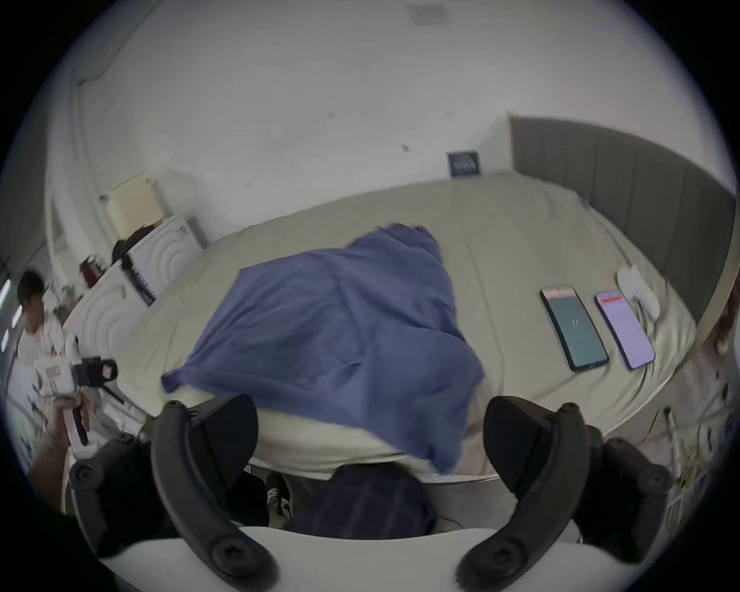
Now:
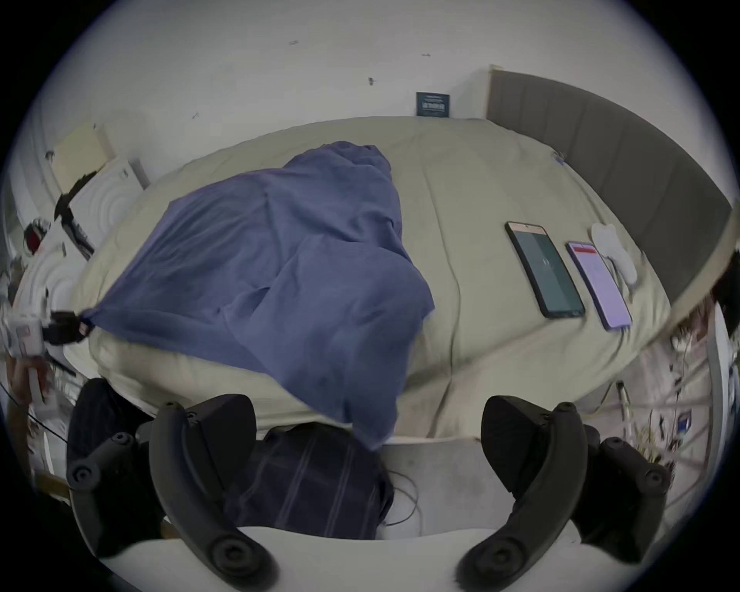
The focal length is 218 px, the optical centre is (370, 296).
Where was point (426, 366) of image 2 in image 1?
[479, 419]
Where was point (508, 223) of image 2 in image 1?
[541, 290]
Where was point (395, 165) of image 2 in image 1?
[443, 244]
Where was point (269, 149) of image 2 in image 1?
[326, 225]
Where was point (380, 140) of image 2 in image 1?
[425, 217]
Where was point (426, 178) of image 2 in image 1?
[470, 255]
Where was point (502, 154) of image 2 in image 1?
[533, 213]
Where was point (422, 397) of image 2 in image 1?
[476, 442]
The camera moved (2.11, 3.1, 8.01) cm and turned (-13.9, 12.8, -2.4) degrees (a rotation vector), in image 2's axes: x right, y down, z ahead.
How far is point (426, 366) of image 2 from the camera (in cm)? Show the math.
Same point in image 1: (479, 419)
Lens distortion: too large to triangulate
Estimated depth ≈ 18.5 cm
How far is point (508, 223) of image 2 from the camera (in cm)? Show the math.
Same point in image 1: (541, 290)
Lens distortion: too large to triangulate
Estimated depth ≈ 28.2 cm
